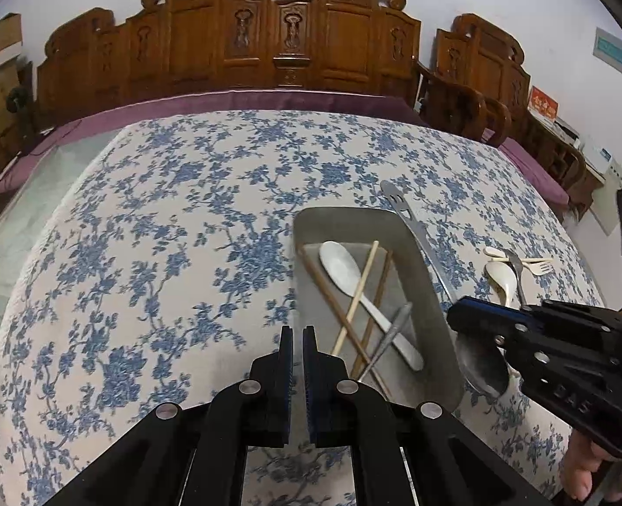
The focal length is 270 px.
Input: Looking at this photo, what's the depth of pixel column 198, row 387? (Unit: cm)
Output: Looks like 19.2 cm.
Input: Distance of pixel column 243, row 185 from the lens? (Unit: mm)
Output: I'd say 365 mm.
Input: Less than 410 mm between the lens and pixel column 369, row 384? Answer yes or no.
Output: yes
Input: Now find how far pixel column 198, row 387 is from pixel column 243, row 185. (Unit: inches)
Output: Just about 10.7 in.
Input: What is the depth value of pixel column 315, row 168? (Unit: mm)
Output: 410 mm or so.
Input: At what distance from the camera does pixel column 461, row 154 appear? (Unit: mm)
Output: Estimated at 549 mm.
